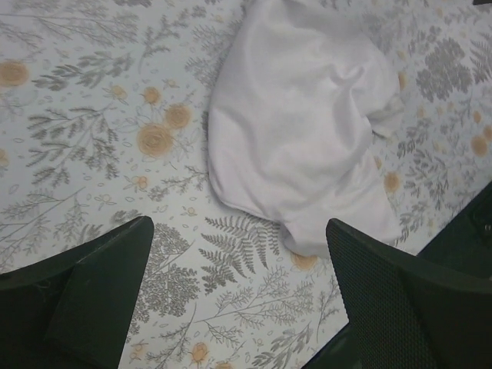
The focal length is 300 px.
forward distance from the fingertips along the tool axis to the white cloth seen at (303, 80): 27.0 cm
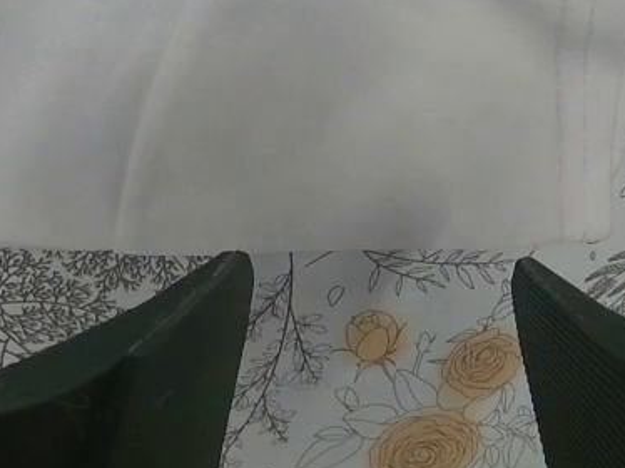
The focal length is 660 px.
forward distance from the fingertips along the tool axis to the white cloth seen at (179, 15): 4.2 cm
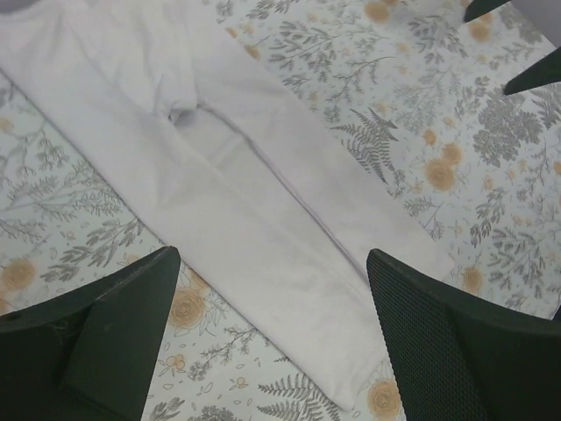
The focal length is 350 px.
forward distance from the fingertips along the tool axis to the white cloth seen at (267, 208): 17.7 cm
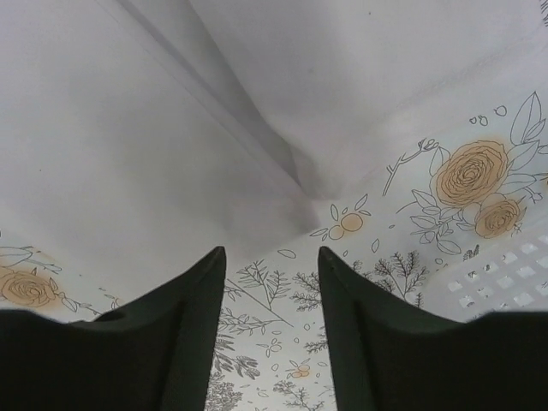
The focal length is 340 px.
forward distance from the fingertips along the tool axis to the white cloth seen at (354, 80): 4.8 cm
